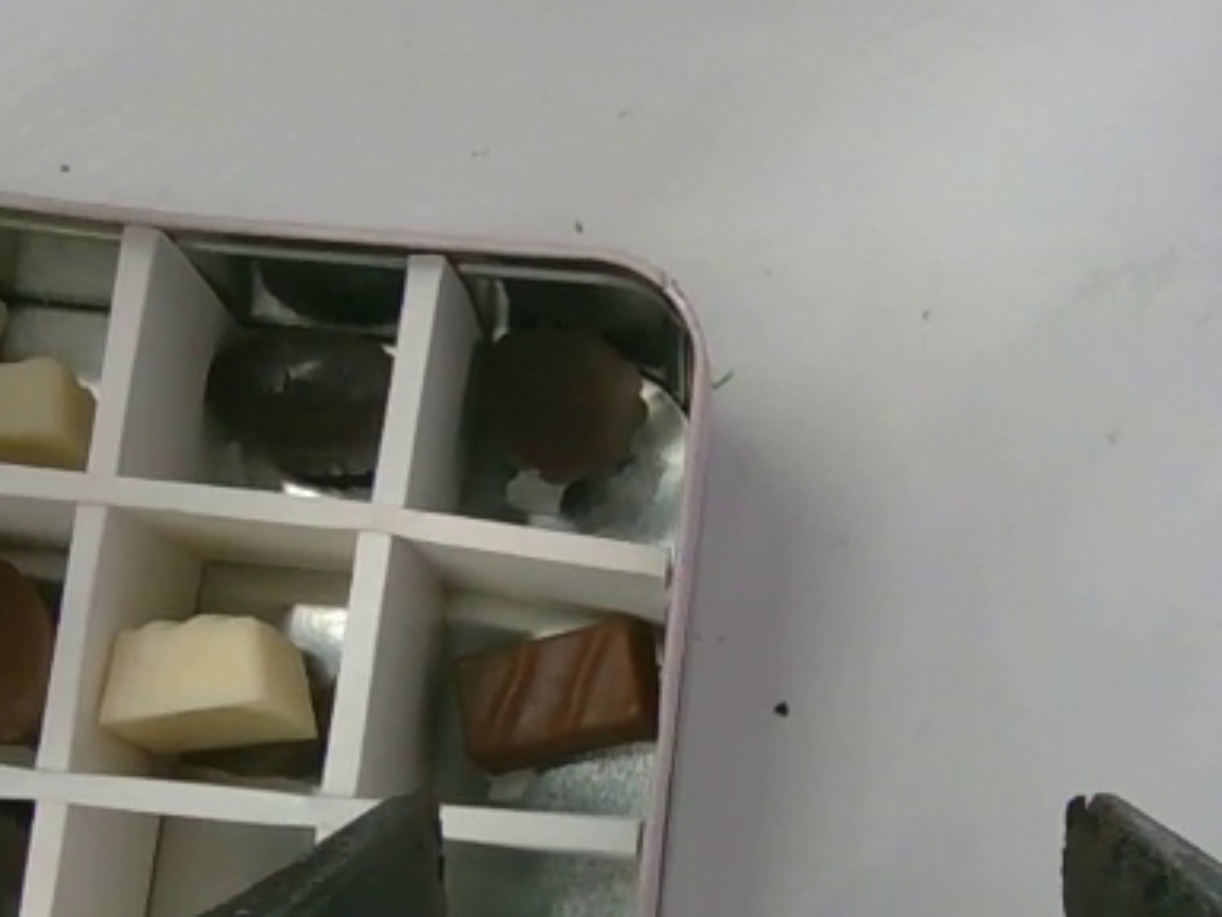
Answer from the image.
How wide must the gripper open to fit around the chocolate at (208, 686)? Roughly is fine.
about 2 cm

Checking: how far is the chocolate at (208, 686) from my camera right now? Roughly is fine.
about 21 cm

